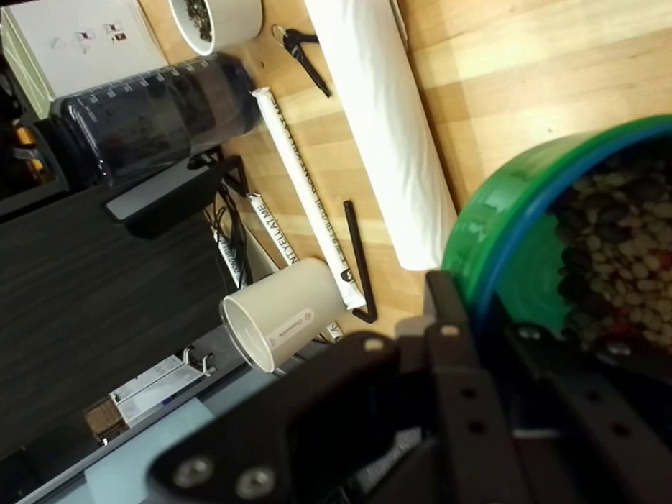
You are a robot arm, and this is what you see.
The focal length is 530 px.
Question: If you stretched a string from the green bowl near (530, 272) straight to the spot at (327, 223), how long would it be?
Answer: The estimated distance from the spot at (327, 223) to the green bowl near (530, 272) is 404 millimetres.

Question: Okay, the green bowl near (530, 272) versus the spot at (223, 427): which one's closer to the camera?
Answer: From the camera's viewpoint, the closer of the green bowl near (530, 272) and the spot at (223, 427) is the spot at (223, 427).

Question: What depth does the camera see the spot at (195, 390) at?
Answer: Looking through the camera, the spot at (195, 390) is about 3123 millimetres away.

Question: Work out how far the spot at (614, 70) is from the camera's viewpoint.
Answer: The depth of the spot at (614, 70) is 263 millimetres.

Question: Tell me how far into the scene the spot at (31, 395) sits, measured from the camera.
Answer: The spot at (31, 395) appears at a camera distance of 884 millimetres.

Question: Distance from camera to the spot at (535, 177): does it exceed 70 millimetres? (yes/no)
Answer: yes

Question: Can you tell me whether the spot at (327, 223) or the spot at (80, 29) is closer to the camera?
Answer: Looking at the spot at (327, 223) and the spot at (80, 29), the camera sits closer to the spot at (327, 223).

